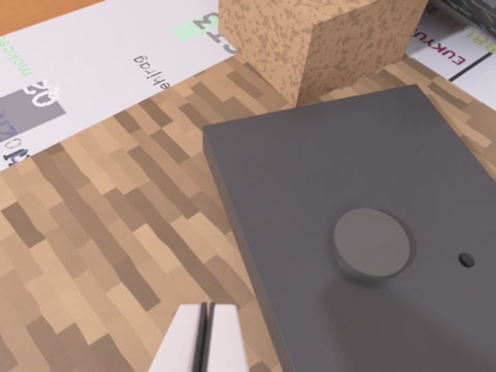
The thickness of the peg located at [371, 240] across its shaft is 1.2 inches.
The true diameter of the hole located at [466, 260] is 0.3 inches.
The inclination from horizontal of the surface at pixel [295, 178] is 0°.
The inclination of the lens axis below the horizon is 55°.
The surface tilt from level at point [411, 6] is 90°.
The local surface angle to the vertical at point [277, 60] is 0°.
